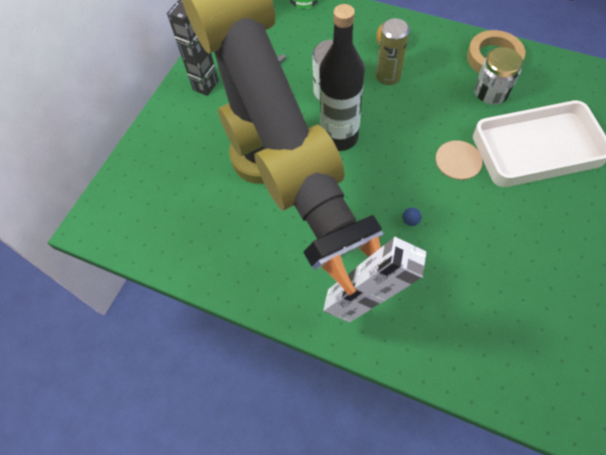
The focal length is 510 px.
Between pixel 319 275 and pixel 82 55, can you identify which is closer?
pixel 319 275

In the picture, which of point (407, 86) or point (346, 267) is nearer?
point (346, 267)

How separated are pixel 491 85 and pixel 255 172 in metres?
0.49

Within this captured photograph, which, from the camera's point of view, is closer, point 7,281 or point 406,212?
point 406,212

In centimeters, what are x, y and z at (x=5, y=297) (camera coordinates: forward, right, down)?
(155.5, -90.7, 21.3)

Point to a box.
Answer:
[377, 279]

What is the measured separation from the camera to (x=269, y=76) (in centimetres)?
67.9

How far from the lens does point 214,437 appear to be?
1.35m

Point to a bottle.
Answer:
[341,83]

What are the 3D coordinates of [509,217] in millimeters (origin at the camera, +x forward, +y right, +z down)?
(910, 373, -18)

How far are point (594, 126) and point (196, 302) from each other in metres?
0.81

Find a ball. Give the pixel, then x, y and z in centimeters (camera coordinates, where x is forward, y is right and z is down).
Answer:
(411, 217), at (88.4, 19.0, -1.8)

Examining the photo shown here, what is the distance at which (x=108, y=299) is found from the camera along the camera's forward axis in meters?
1.51

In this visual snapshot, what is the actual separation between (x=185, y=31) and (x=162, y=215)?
0.34 meters

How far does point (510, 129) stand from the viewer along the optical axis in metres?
0.99

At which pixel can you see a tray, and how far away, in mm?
(541, 143), 974 mm

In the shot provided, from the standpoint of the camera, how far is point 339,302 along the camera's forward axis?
72.1cm

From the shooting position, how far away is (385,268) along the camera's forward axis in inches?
24.22

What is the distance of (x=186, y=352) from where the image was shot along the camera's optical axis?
1457mm

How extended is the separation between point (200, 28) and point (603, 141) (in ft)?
2.48

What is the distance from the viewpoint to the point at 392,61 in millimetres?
994
